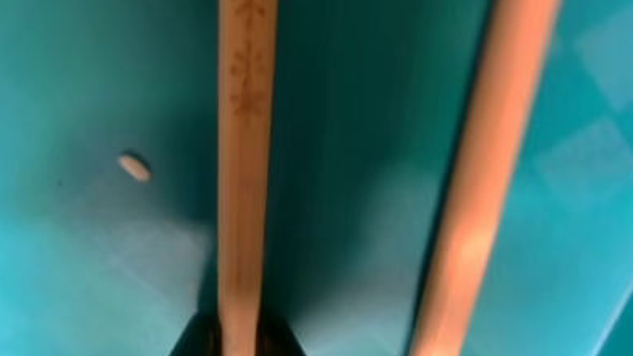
depth check: the spot at [267, 101] beyond the spot at [614, 292]?
No.
What is the true 3D distance from the spot at [356, 277] to the spot at [267, 101]?
Estimated: 1.4 inches.
Could you estimate how far the spot at [473, 141] is from the camera?
It's 3.2 inches away.
Find the real distance, not the image one, between the spot at [473, 141] and the spot at [460, 196].
I'd say 0.4 inches.
What is the distance between the spot at [447, 135] and the spot at [614, 292], measured point to point?
~1.7 inches
Could you estimate how far the spot at [356, 277] is from the camera?
Close to 3.7 inches.
